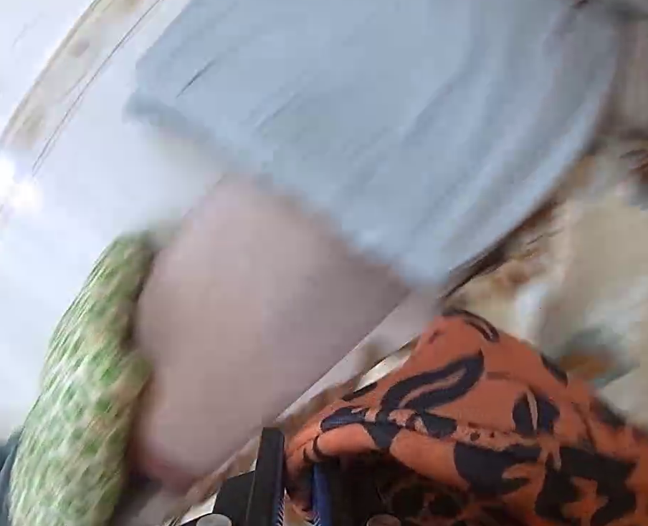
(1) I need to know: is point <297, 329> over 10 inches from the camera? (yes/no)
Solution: Yes
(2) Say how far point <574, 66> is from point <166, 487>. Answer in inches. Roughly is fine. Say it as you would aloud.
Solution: Thirty inches
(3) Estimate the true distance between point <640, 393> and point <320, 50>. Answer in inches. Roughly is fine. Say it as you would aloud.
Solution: Sixteen inches
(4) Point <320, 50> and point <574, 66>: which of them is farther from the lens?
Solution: Point <320, 50>
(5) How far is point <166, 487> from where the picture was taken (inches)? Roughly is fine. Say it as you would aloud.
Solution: Twenty-four inches
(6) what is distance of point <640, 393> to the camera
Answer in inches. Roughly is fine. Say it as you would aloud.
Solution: Nine inches
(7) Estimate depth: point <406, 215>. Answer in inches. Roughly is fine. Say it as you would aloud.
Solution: Fifteen inches
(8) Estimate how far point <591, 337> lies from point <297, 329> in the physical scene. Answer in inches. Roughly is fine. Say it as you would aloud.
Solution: Thirteen inches
